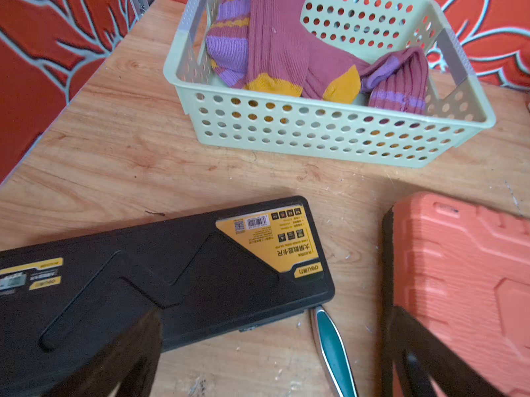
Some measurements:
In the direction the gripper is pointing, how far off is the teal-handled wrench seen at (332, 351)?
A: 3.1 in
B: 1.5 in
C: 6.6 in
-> B
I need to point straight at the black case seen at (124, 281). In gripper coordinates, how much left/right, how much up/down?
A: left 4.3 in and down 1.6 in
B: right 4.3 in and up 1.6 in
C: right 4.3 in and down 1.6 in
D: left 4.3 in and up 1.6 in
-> A
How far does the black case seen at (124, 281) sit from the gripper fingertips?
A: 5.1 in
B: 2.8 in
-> A
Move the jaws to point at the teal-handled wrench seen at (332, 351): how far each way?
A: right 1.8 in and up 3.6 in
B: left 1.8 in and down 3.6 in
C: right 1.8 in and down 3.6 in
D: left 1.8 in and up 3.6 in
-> C
